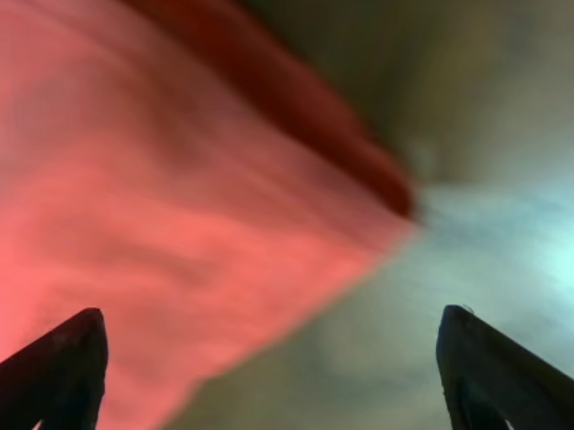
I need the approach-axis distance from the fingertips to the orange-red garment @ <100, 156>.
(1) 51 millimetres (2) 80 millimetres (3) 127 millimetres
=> (2) 80 millimetres
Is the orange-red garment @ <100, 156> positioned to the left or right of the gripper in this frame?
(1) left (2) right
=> (1) left
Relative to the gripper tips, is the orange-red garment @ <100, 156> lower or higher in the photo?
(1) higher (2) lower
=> (1) higher
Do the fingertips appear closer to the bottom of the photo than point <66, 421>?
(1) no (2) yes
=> (1) no
